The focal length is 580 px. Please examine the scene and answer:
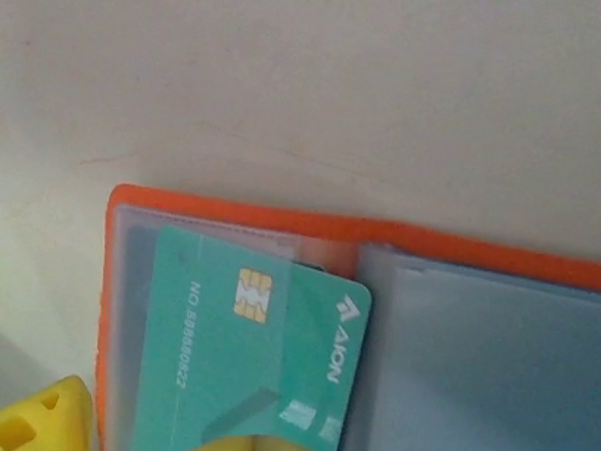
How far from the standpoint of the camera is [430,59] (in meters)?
0.117

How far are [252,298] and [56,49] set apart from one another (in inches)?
4.11

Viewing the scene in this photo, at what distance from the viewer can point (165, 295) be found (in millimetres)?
146

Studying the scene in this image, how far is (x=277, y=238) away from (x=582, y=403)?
0.227ft

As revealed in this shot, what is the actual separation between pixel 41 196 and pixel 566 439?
6.37 inches

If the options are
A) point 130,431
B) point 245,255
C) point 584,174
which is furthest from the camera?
point 130,431

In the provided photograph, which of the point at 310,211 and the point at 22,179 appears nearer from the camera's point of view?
the point at 310,211

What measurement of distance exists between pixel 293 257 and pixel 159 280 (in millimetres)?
40

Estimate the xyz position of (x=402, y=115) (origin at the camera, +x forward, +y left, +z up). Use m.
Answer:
(0.121, -0.020, 0.022)

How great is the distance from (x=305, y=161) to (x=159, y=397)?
0.241 ft

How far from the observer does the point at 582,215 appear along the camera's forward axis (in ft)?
0.349

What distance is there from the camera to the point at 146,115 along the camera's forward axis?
0.516ft

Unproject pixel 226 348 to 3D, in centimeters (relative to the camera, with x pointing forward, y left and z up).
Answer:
(13.6, 1.8, -2.9)

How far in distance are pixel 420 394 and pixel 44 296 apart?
0.133 m

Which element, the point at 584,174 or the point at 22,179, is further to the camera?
the point at 22,179

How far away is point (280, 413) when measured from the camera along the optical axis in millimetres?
130

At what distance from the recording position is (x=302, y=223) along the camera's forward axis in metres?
0.134

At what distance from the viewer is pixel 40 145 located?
18.2 centimetres

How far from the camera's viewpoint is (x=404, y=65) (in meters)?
0.120

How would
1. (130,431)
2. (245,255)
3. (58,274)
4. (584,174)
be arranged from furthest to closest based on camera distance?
(58,274) → (130,431) → (245,255) → (584,174)

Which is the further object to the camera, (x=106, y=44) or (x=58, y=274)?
(x=58, y=274)

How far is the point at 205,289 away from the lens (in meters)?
0.138

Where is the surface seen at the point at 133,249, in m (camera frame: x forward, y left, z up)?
(0.154, 0.045, -0.007)
